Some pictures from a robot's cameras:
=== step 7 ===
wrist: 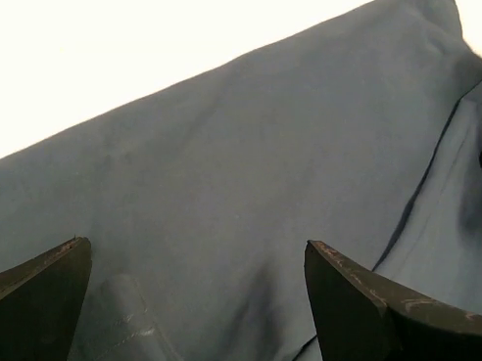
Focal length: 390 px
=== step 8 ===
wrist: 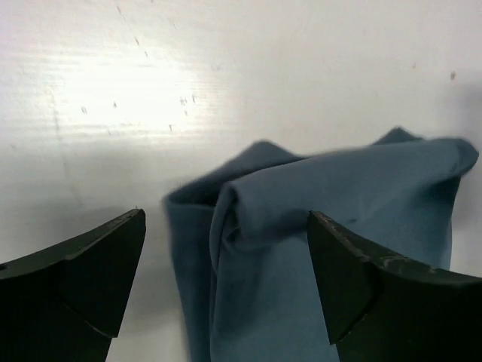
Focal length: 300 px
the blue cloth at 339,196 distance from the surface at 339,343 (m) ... 0.103
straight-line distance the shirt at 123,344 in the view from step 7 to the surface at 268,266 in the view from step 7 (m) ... 0.079
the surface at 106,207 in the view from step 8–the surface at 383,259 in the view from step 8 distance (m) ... 0.158
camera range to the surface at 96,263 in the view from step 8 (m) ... 0.101
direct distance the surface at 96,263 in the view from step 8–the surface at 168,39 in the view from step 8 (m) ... 0.144
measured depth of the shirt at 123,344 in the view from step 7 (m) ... 0.139
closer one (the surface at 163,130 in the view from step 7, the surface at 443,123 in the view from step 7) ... surface at 163,130 in the view from step 7
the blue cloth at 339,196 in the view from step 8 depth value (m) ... 0.190
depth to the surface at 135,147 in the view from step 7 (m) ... 0.176
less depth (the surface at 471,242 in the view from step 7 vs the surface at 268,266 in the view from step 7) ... surface at 268,266 in the view from step 7
